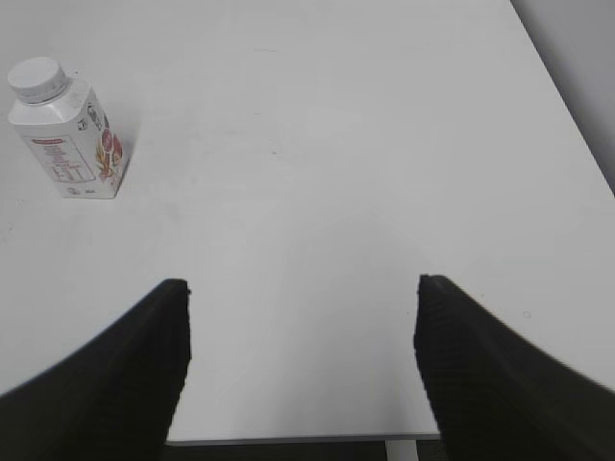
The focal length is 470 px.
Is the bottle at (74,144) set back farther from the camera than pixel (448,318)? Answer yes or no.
Yes.

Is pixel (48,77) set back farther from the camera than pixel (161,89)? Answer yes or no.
No.

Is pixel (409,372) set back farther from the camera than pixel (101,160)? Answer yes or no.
No.

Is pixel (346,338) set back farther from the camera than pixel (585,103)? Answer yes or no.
No.

